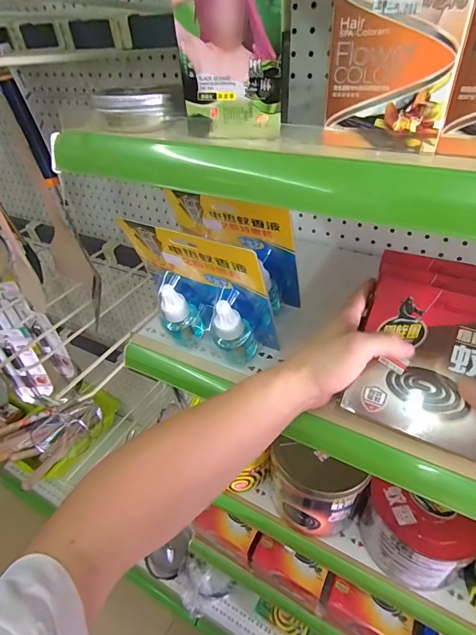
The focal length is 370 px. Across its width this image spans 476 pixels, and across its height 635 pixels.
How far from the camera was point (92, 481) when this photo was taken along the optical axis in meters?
0.29

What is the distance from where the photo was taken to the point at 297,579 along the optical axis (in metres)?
0.69

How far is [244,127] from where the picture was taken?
0.25 metres

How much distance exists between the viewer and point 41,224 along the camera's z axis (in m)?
0.94

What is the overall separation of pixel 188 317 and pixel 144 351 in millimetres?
94

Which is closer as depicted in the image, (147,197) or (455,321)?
(455,321)

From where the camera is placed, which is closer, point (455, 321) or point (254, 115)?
point (254, 115)

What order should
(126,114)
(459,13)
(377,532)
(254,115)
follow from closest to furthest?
(459,13) → (254,115) → (126,114) → (377,532)

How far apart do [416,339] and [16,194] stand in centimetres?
108.8

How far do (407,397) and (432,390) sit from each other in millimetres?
21

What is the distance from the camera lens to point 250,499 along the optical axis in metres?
0.59

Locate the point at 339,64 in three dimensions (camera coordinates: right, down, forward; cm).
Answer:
(5.7, -14.2, 20.3)

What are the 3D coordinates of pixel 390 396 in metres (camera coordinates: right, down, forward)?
(0.134, 0.070, 0.326)

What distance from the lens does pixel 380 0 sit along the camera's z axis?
0.588ft

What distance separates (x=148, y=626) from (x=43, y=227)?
47.70 inches

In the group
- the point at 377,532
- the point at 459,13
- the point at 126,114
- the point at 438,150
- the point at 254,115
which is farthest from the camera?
the point at 377,532

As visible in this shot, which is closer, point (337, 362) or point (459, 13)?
point (459, 13)

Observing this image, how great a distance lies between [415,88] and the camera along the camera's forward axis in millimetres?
192

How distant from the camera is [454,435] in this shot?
30.5 cm

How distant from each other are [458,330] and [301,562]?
57.9 centimetres

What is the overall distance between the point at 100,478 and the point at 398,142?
309 millimetres

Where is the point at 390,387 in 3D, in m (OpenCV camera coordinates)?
(0.135, 0.062, 0.329)

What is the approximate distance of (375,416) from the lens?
0.32 m
